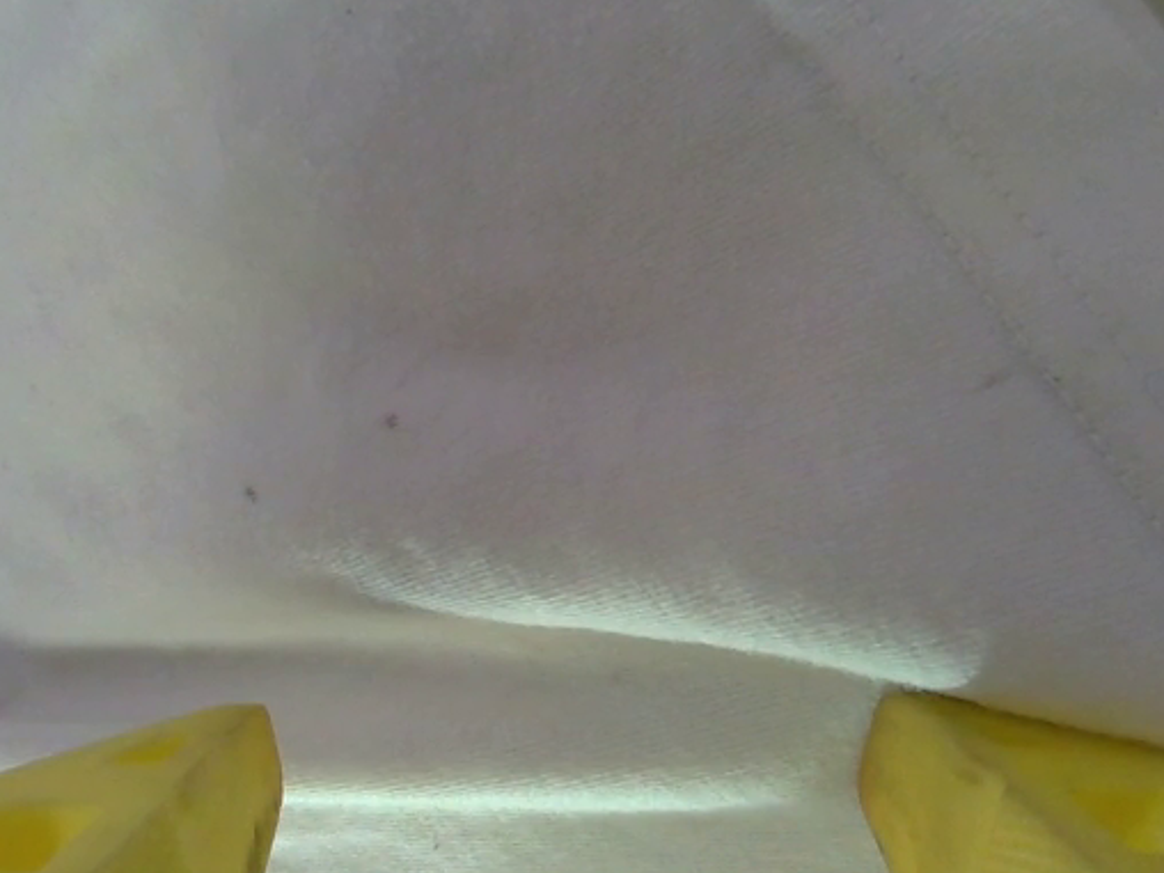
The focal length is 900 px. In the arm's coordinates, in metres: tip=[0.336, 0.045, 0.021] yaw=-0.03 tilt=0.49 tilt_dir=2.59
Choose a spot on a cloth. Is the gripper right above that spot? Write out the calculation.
Cloth: pixel (551, 319)
Where the gripper would land: (621, 690)
Error right in the image ≈ -0.008 m
Error up in the image ≈ 0.043 m
Image right, in the arm's axes = (cos(yaw), sin(yaw)) = (cos(-0.03), sin(-0.03)) = (1.000, -0.030)
Image up, in the arm's axes = (-sin(yaw), cos(yaw)) = (0.030, 1.000)
Move = error right · image right + error up · image up = -0.008 · (1.000, -0.030) + 0.043 · (0.030, 1.000) = (-0.007, 0.043) m
Goal = tip + move = (0.336, 0.045) + (-0.007, 0.043) = (0.329, 0.088) m
Distance to move = √((-0.007)² + 0.043²) = 0.044 m
Lined up (within 0.02 m)? 0.044 ≥ 0.02, so no
